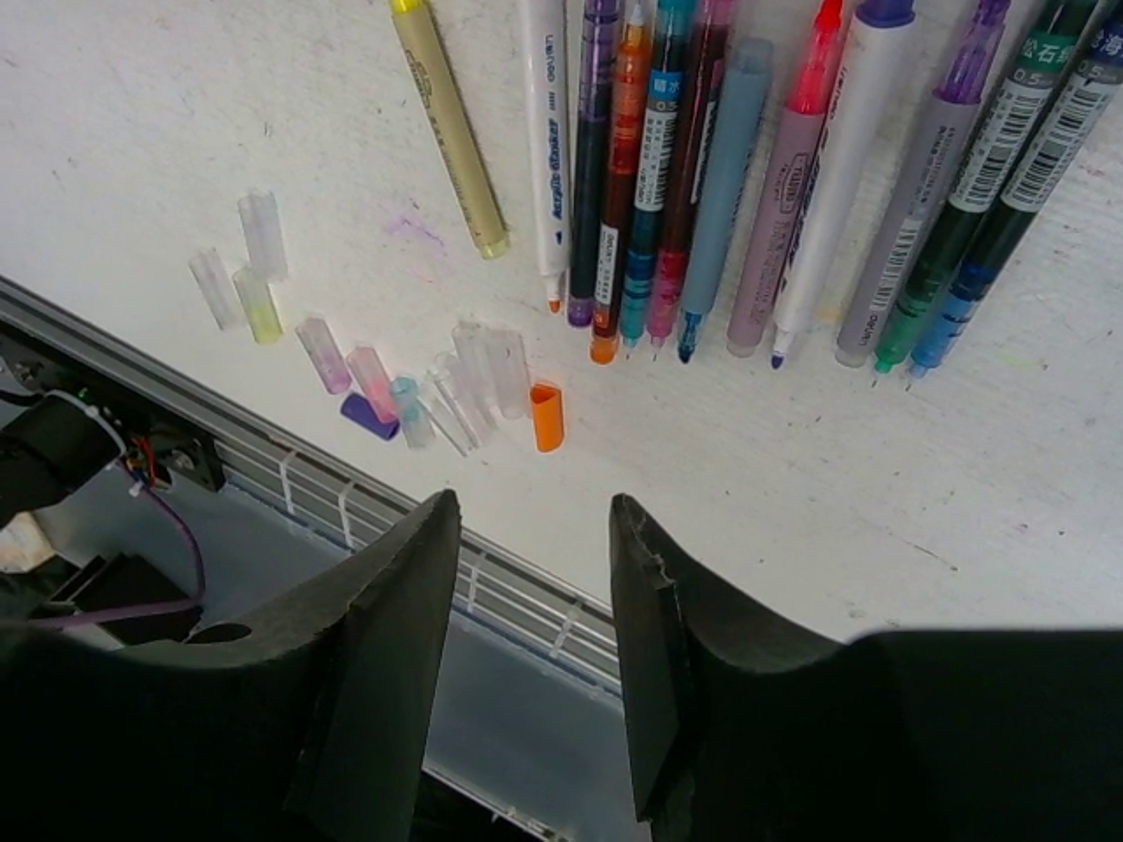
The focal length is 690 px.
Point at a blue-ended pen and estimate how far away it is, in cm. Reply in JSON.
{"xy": [750, 65], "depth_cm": 17.1}
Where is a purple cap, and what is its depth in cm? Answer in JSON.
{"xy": [357, 407], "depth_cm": 35.6}
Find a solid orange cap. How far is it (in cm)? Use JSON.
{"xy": [544, 395], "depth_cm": 29.3}
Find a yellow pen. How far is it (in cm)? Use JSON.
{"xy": [453, 132], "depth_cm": 21.9}
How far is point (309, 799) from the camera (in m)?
0.068
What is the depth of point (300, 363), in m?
0.364
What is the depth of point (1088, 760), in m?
0.031
